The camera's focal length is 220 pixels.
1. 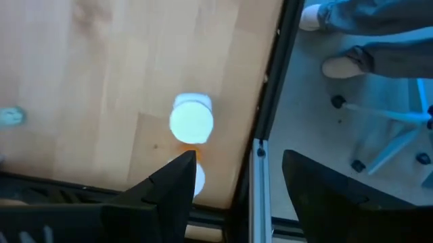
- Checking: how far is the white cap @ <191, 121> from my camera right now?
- 19.7 cm
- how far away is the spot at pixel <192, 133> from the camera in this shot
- 19.9 cm
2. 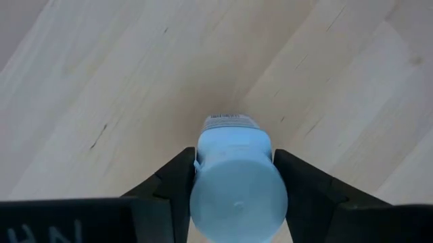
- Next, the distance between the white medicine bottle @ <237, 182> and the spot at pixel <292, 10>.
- 13.3 cm
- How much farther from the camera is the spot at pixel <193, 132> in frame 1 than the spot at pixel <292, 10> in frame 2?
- 4.6 cm
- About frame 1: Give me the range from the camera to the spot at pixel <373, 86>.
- 114.8 cm
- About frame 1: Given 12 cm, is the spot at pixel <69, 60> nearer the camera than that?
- No
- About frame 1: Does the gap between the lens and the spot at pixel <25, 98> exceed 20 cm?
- Yes
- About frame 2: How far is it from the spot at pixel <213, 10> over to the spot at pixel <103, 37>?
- 7.6 cm
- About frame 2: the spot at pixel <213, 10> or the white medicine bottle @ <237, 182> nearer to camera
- The white medicine bottle @ <237, 182>
